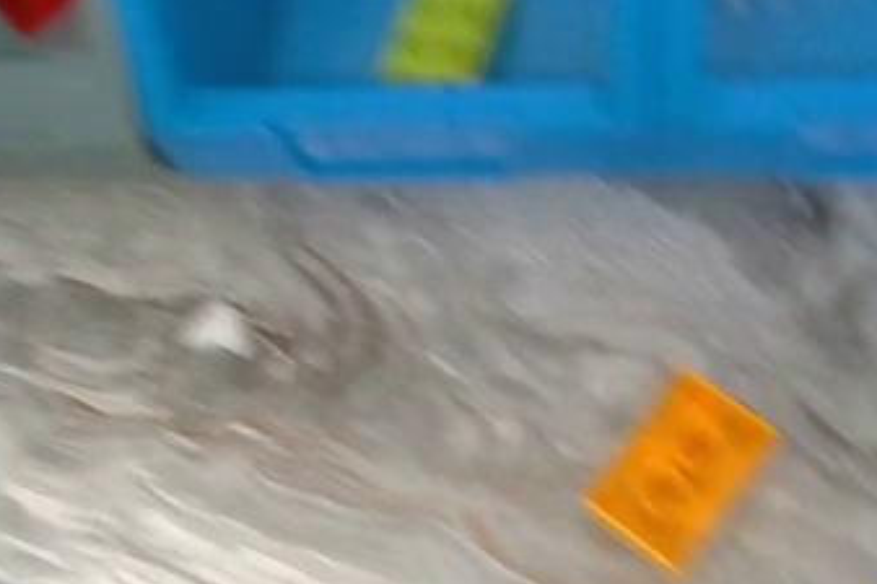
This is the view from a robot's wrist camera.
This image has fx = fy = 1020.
If the robot turned its wrist camera as little as possible so that the flat orange brick at x=681, y=471 just slipped out of view, would it turn left or right?
=> left
If the wrist turned the camera toward the flat orange brick at x=681, y=471, would it be turning left or right?
=> right
